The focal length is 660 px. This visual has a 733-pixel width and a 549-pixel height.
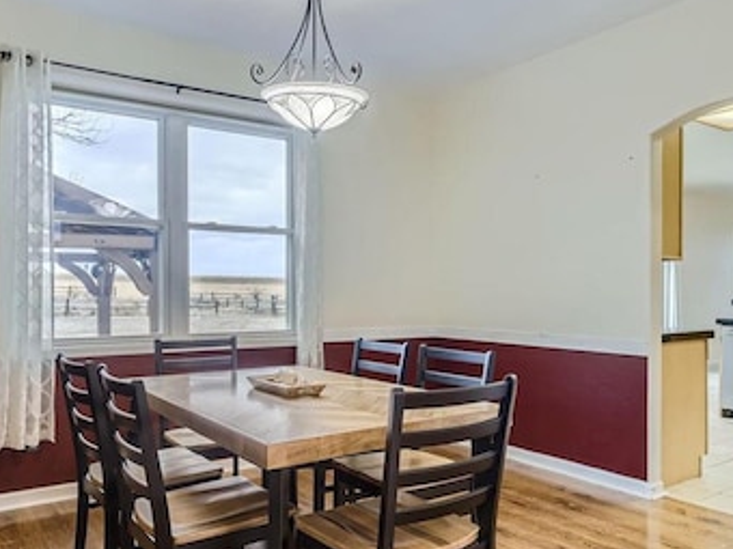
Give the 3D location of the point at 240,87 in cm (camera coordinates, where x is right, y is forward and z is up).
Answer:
(-79, 418, 115)

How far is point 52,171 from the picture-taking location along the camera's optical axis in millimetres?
3542

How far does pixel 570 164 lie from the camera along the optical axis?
4.12 m

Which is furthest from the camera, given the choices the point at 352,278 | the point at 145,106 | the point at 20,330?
the point at 352,278

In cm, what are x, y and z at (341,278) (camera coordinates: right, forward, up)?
(-18, 458, -4)

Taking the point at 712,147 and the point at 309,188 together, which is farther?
the point at 712,147

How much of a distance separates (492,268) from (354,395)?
245cm

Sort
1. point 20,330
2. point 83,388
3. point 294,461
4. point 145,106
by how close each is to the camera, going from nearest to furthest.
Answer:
point 294,461 → point 83,388 → point 20,330 → point 145,106

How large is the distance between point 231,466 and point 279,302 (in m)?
1.18

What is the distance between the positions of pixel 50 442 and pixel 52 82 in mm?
1920

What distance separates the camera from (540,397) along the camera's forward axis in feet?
13.8

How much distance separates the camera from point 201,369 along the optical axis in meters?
3.45

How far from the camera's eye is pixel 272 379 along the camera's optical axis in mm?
2620

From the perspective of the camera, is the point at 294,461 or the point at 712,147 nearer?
the point at 294,461

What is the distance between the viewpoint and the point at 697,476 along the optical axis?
12.9ft

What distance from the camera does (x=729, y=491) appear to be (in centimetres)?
365

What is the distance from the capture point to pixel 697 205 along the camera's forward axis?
943 centimetres

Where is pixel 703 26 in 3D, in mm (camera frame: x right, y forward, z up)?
(1708, 3464, 1243)

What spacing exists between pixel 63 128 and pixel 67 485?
197 cm

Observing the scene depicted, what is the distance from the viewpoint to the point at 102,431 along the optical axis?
1.97m

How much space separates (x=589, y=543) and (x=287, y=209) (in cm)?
273

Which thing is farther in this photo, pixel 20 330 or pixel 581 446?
pixel 581 446

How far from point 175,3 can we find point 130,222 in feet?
3.94
